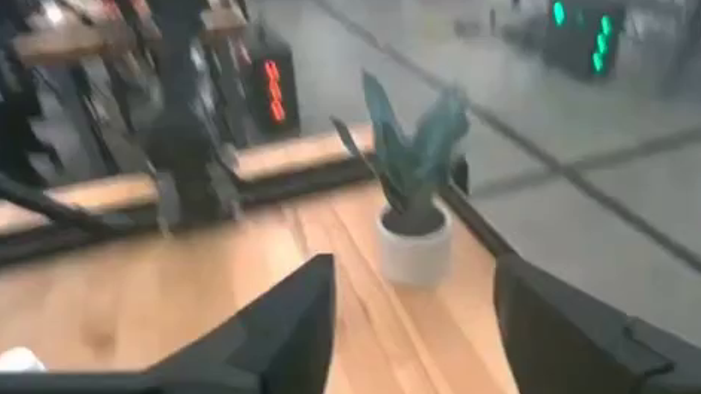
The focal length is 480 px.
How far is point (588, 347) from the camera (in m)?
0.067
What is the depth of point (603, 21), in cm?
322.7
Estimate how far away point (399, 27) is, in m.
4.633
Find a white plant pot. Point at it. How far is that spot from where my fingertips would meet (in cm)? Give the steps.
Where the fingertips would meet: at (412, 283), depth ≈ 10.9 cm
White plant pot: at (413, 254), depth ≈ 58.1 cm
Forward = object depth - fingertip depth = 58.1 - 10.9 = 47.2 cm
Right of the fingertips ≈ 4.7 cm
Down from the fingertips ≈ 4.6 cm
Straight-line distance = √(forward² + right² + down²) = √(47.2² + 4.7² + 4.6²) = 47.7 cm
